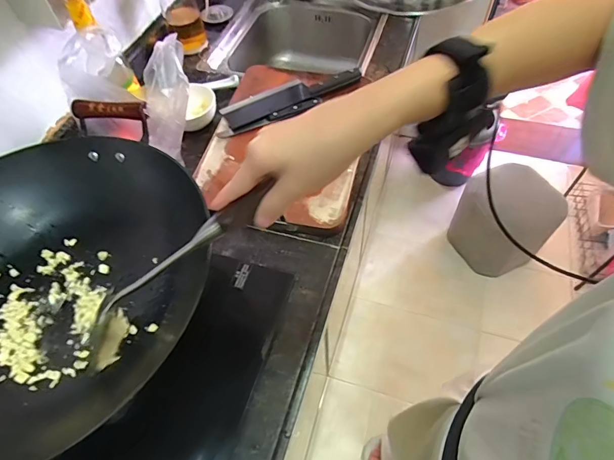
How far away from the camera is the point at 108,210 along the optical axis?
1.925 ft

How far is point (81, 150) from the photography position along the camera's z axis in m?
0.58

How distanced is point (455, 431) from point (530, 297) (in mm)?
1181

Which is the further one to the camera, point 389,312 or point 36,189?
point 389,312

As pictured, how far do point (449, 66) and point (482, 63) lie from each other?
0.02 metres

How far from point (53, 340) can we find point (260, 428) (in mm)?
287

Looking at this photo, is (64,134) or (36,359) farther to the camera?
(64,134)

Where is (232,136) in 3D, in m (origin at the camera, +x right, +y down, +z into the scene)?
(-0.145, -0.183, 0.777)

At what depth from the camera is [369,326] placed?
1.37 metres

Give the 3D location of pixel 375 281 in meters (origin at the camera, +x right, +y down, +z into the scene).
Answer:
(0.250, 0.189, 1.456)

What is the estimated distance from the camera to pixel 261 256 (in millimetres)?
642

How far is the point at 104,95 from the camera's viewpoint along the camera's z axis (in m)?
0.61

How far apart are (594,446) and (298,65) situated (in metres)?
1.24

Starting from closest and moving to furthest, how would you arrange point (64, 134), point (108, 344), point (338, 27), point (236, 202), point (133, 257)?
1. point (236, 202)
2. point (108, 344)
3. point (133, 257)
4. point (64, 134)
5. point (338, 27)

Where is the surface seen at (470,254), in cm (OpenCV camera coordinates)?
(59.3, 8.9, 145.2)

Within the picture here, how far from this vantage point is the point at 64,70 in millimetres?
602

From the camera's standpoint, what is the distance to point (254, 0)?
3.840 ft

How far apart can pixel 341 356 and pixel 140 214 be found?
92.5cm

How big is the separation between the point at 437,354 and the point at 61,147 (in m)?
1.21

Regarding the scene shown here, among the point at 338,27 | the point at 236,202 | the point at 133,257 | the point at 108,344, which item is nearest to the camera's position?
the point at 236,202

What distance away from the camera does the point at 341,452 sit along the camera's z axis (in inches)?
45.44

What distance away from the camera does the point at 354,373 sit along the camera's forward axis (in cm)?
128.3

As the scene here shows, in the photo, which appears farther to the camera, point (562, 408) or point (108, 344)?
point (108, 344)
